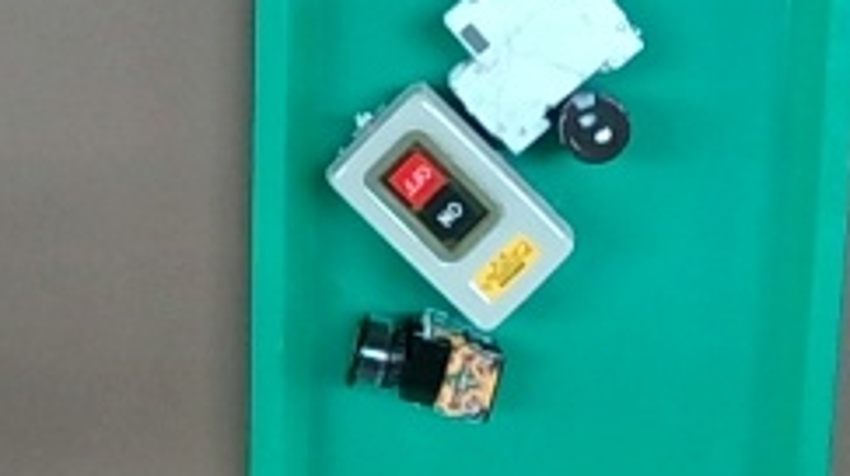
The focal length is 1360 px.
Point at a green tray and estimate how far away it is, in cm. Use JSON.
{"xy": [648, 474], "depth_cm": 64.2}
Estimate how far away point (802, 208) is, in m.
0.614
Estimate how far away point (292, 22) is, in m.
0.579
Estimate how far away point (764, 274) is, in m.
0.631
